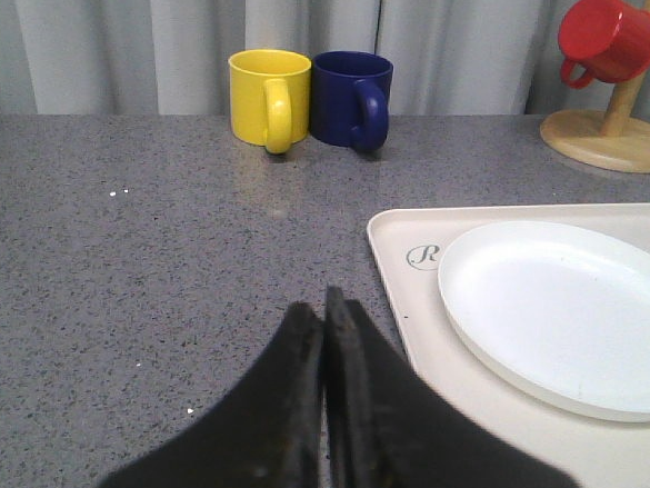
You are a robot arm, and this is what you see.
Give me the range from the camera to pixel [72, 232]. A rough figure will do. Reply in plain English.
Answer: About 44 cm from the camera.
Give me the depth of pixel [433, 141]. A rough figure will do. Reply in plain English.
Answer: Roughly 61 cm from the viewpoint.
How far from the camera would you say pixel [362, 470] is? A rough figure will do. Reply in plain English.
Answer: I'd estimate 8 cm.
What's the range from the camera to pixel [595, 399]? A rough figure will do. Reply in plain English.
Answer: Looks like 33 cm.
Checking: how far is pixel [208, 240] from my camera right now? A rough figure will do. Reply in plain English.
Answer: It's about 44 cm away.
